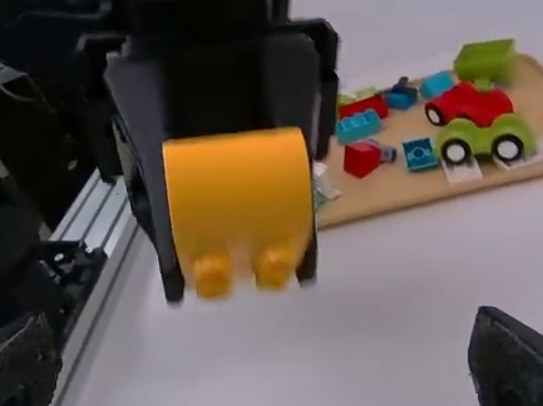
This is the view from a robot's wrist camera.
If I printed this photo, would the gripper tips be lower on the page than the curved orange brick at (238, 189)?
yes
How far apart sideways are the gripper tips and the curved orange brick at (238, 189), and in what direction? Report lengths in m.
0.005 m left
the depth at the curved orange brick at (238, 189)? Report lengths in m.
0.113 m
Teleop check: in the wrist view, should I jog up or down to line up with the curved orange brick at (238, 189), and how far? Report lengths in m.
0.017 m up
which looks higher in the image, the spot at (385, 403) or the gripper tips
the gripper tips
